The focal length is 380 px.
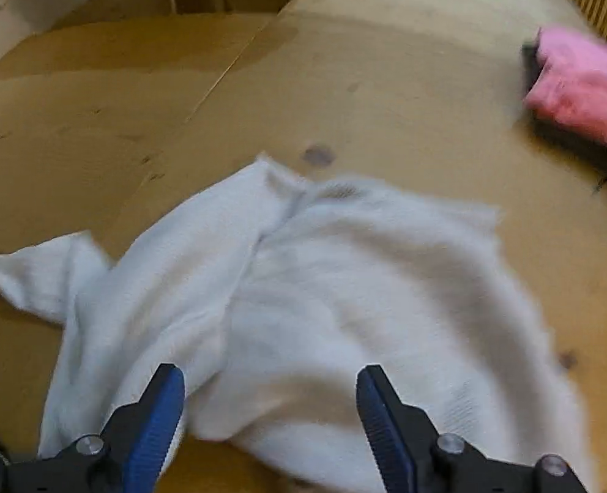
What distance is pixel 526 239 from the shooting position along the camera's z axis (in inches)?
11.39

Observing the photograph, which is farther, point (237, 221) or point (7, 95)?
point (7, 95)

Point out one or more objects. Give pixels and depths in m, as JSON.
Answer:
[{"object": "wooden table", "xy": [390, 68], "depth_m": 0.418}, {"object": "white cardigan", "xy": [329, 306], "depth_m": 0.231}]

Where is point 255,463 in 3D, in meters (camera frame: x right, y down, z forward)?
(-0.028, 0.138, 0.209)

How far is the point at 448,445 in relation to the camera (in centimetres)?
7.7

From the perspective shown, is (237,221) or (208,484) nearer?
(208,484)

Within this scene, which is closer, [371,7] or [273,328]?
[273,328]

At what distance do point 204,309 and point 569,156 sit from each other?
415 millimetres

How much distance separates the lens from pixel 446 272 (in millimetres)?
245

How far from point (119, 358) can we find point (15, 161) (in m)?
0.367

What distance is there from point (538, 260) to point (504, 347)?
0.353ft

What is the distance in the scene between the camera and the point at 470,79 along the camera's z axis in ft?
1.346

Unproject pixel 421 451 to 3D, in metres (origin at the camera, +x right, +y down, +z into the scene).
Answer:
(0.030, 0.049, 0.079)

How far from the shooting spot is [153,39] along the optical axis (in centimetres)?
49.8

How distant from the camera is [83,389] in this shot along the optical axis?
0.603 ft

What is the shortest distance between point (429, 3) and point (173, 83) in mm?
472

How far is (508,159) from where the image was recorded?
337 millimetres

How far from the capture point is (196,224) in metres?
0.249
